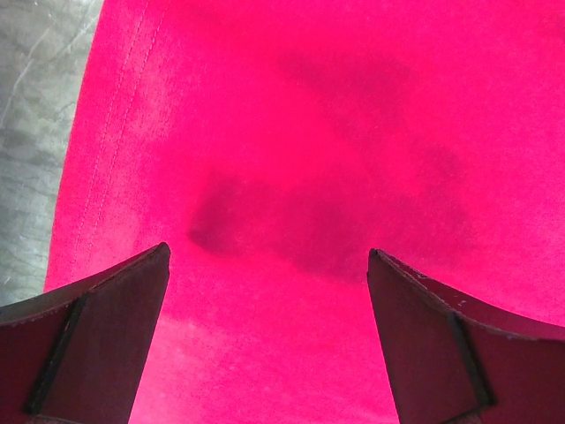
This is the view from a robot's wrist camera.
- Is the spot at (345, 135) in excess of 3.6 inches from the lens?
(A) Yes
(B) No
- (A)
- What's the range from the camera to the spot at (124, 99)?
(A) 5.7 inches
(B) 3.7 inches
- (A)
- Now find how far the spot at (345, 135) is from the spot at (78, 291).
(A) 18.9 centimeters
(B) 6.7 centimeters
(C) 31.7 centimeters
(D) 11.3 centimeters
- (D)
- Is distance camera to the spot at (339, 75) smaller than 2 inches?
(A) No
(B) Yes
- (A)
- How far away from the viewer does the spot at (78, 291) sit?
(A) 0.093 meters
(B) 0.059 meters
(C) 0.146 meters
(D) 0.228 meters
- (A)
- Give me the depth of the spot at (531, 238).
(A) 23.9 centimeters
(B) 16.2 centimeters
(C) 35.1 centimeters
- (B)
